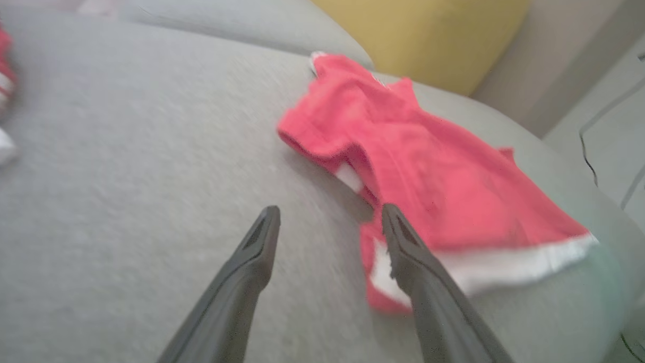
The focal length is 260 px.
(1) 9cm: is point x=266, y=133 farther than that from the camera?
[A] No
[B] Yes
Solution: [B]
(2) Which is the more distant of point x=145, y=263 and point x=563, y=45?
[A] point x=563, y=45
[B] point x=145, y=263
Solution: [A]
(3) Need depth of point x=79, y=62 from the camera.
[A] 6.0cm
[B] 18.7cm
[C] 10.6cm
Solution: [B]
(4) How far is point x=542, y=32 from me, looking through this camera?
[A] 109.2cm
[B] 60.1cm
Solution: [B]
(5) Please tell me the depth of point x=199, y=262 as seen from the camera.
[A] 12.3cm
[B] 7.8cm
Solution: [A]
